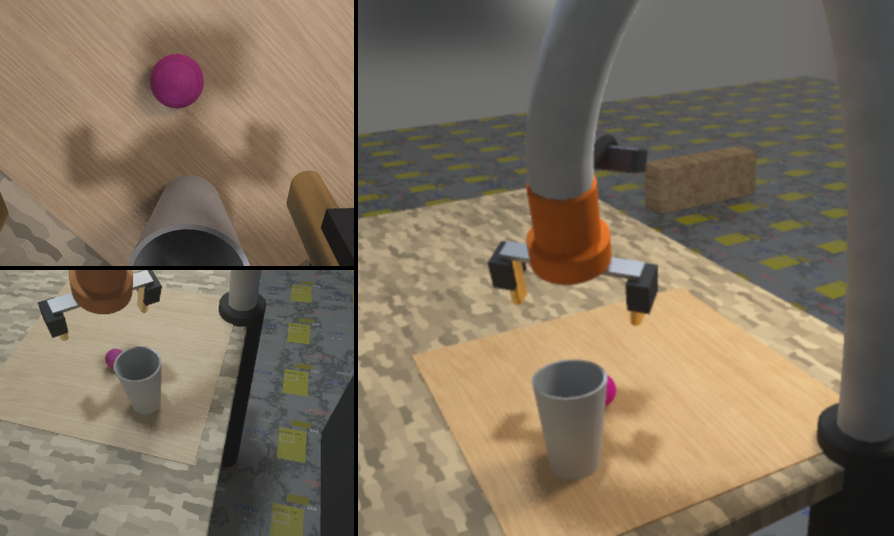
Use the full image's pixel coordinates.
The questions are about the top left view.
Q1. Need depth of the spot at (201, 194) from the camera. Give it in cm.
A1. 22.1 cm.

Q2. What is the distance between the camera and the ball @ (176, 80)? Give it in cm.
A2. 21.2 cm.

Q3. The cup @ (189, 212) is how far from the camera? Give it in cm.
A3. 18.8 cm.

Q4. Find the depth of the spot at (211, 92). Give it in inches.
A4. 9.8 in.

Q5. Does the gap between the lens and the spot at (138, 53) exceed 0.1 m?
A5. Yes.

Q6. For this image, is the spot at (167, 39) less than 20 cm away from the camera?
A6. No.

